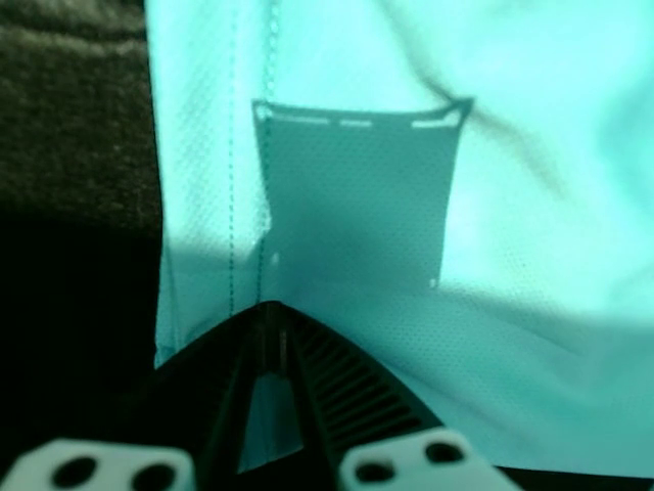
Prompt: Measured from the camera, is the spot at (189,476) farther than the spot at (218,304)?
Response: no

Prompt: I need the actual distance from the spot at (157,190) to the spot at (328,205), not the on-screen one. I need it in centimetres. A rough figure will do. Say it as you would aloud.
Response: four centimetres

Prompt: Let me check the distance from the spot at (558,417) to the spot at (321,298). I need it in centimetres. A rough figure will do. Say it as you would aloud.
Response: nine centimetres

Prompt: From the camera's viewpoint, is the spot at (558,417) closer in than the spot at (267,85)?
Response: no

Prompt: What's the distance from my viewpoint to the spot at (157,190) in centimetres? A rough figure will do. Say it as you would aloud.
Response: eleven centimetres

